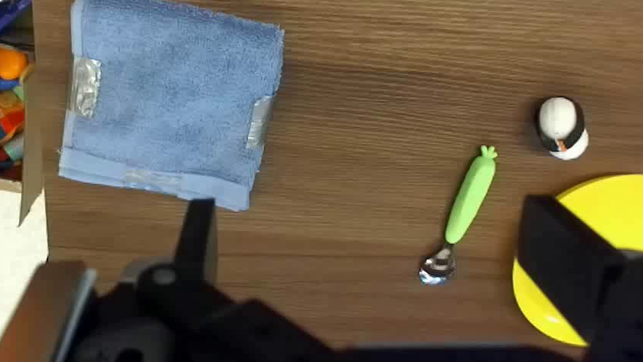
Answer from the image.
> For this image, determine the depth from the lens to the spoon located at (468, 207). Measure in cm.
52.6 cm.
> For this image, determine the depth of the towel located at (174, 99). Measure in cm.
46.8 cm.
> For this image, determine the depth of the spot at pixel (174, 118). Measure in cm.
47.6 cm.
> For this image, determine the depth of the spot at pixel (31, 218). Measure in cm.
123.7 cm.
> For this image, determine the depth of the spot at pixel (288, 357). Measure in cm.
8.8 cm.
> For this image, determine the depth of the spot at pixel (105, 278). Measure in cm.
53.9 cm.
